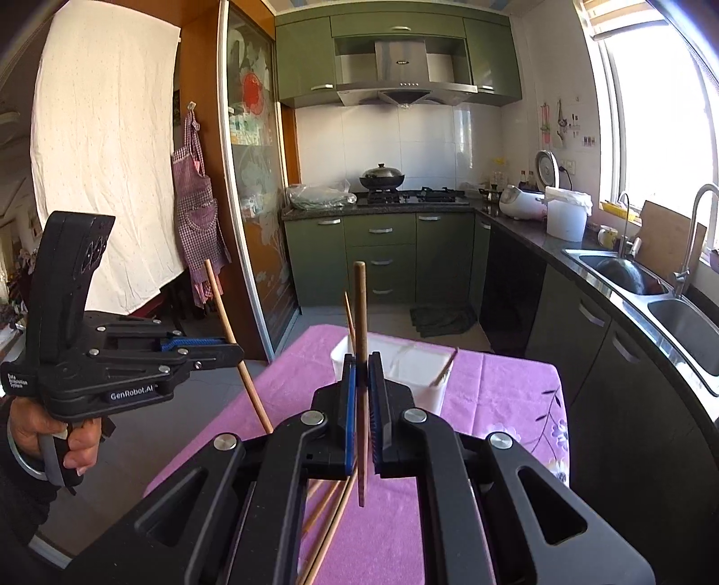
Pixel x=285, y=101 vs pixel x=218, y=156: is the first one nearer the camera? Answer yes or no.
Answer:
no
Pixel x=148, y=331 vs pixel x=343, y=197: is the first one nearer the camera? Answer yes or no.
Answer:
yes
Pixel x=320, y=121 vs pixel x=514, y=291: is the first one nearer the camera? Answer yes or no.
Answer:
no
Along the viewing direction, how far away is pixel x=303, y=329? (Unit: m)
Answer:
2.0
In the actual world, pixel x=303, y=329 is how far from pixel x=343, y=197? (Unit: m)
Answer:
1.0
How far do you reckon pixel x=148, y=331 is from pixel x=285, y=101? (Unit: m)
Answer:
2.1
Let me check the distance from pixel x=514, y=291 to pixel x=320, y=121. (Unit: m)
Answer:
1.9
